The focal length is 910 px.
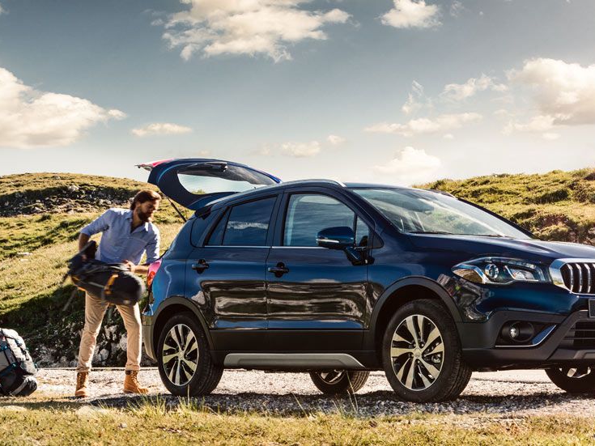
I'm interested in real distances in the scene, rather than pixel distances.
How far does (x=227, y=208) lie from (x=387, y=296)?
102 inches

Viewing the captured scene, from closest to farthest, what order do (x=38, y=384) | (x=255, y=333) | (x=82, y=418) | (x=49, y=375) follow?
1. (x=82, y=418)
2. (x=255, y=333)
3. (x=38, y=384)
4. (x=49, y=375)

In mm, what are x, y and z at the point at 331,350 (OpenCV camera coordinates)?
(313, 1176, 8381)

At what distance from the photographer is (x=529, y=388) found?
33.5ft

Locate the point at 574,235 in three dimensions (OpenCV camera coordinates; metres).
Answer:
(8.29, 0.39, 27.24)

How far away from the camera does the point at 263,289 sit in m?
8.91

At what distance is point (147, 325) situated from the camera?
10.2 m

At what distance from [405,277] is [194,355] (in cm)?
291

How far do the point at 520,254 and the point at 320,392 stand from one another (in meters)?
3.97

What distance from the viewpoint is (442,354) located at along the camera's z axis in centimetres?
760

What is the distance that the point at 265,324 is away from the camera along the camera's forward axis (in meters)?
8.86

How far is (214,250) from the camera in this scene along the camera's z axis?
31.5 ft

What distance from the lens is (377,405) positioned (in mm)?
7984

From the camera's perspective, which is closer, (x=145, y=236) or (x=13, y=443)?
(x=13, y=443)

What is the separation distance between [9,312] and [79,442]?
100 ft

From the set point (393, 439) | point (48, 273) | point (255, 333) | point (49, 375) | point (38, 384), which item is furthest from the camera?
point (48, 273)

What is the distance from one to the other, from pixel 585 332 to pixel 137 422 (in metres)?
3.73

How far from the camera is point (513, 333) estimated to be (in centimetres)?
739

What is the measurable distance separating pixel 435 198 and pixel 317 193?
1.21 metres

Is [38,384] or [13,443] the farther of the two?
[38,384]

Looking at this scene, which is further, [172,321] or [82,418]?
[172,321]

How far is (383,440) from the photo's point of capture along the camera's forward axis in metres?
6.13

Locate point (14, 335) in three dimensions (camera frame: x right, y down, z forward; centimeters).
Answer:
(-355, 141, 1148)
